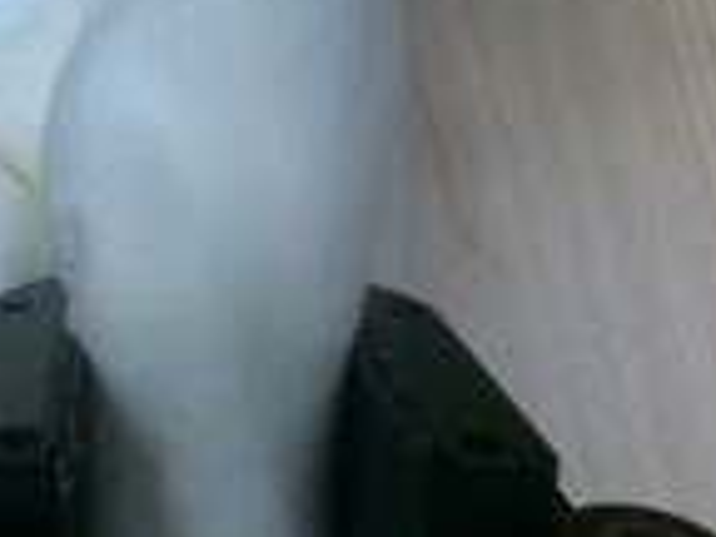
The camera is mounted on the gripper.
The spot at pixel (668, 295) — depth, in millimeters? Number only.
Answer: 235
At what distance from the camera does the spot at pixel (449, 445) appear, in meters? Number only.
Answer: 0.080
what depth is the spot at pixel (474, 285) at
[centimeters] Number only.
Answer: 22.3
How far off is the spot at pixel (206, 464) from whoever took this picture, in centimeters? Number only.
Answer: 9.1
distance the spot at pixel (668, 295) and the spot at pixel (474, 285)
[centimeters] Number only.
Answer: 3.9
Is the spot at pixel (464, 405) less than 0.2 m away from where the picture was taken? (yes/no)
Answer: yes
